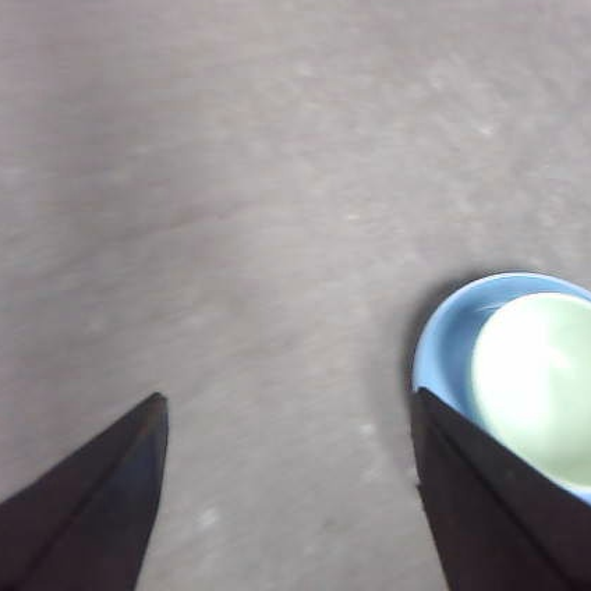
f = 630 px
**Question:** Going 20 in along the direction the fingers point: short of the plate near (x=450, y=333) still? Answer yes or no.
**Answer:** no

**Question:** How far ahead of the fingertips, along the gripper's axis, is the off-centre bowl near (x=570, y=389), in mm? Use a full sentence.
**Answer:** Ignoring sideways offset, the off-centre bowl near (x=570, y=389) is ahead of the fingertips along the gripper's pointing direction by 320 mm.

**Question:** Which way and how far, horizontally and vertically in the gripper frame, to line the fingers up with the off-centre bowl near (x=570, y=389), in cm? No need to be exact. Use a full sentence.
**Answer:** The alignment correction needed for the off-centre bowl near (x=570, y=389) in the end effector's frame is 21 cm right and 20 cm down.

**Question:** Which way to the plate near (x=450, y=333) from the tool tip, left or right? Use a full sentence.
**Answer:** From the hand's current position, the plate near (x=450, y=333) is to the right.

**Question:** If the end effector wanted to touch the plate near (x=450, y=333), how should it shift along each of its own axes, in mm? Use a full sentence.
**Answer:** In the end effector's own frame, reaching the plate near (x=450, y=333) takes a move of 121 mm right, 154 mm down and 330 mm forward.

